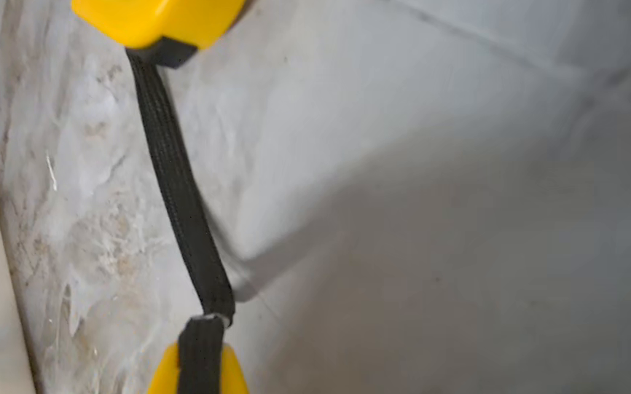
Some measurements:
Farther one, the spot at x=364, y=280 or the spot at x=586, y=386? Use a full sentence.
Comparing the spot at x=364, y=280 with the spot at x=586, y=386, the object at greater depth is the spot at x=364, y=280.
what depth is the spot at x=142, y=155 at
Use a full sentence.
Relative to the camera, the spot at x=142, y=155 sits at a depth of 6.3 inches.
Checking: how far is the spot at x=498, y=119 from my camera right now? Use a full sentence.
Seen from the camera, the spot at x=498, y=119 lies at a depth of 3.9 inches.
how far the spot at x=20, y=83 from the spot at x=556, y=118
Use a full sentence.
The real-world distance between the spot at x=20, y=83 and the spot at x=556, y=118 is approximately 8.5 inches.
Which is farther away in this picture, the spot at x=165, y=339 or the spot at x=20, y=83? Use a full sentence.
Of the spot at x=165, y=339 and the spot at x=20, y=83, the one farther from the camera is the spot at x=20, y=83.
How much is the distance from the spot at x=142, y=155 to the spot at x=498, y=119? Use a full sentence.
distance from the spot at x=142, y=155 to the spot at x=498, y=119 is roughly 4.2 inches
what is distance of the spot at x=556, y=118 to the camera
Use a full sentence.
The spot at x=556, y=118 is at a depth of 3.7 inches.
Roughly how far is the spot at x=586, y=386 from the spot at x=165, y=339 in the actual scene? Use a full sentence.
In the real scene, the spot at x=586, y=386 and the spot at x=165, y=339 are separated by 4.5 inches, point to point.
